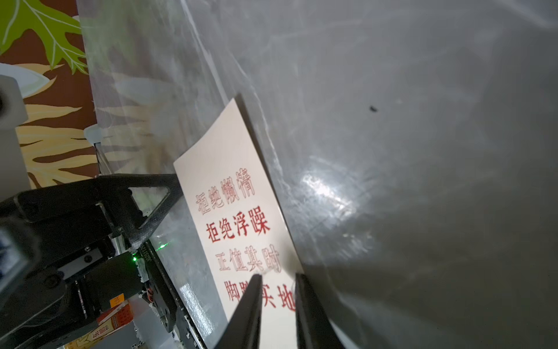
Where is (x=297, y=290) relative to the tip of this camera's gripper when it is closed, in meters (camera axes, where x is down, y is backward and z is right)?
(-0.003, 0.011, 0.008)

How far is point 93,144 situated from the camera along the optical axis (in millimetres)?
440

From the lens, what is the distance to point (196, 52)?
4.39 inches

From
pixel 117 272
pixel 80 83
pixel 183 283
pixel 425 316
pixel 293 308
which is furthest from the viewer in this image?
pixel 80 83

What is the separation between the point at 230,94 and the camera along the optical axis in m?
0.100

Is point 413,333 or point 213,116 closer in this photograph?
point 413,333

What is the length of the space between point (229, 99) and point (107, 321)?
77.9cm

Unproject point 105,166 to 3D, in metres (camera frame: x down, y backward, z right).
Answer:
(-0.015, -0.417, -0.368)

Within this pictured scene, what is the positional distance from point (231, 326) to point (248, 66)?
0.094m

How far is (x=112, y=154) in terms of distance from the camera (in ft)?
1.125

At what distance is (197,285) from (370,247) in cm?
18.9

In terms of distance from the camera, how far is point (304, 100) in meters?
0.073

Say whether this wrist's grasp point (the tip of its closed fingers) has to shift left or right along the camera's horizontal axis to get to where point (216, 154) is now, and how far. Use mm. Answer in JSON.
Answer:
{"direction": "left", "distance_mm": 38}

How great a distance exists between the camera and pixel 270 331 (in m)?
0.121

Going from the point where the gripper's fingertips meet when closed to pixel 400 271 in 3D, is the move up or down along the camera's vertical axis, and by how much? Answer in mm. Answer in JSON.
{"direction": "up", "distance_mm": 21}

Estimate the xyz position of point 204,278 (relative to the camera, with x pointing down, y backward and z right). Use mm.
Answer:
(90, -181, -68)

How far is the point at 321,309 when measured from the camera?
0.233 feet

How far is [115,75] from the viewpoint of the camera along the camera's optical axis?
22.9 cm

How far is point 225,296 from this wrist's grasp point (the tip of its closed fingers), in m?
0.078

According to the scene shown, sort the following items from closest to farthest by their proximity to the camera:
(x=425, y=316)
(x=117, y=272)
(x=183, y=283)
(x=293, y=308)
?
(x=425, y=316)
(x=293, y=308)
(x=183, y=283)
(x=117, y=272)

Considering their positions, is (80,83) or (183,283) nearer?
(183,283)

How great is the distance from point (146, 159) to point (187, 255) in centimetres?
10.6

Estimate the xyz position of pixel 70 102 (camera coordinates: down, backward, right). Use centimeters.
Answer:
(-12.9, -38.1, -40.5)

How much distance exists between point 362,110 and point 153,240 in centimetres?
31.6

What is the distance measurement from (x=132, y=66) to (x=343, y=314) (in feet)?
0.809

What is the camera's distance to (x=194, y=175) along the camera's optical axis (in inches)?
5.61

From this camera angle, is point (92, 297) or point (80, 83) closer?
point (92, 297)
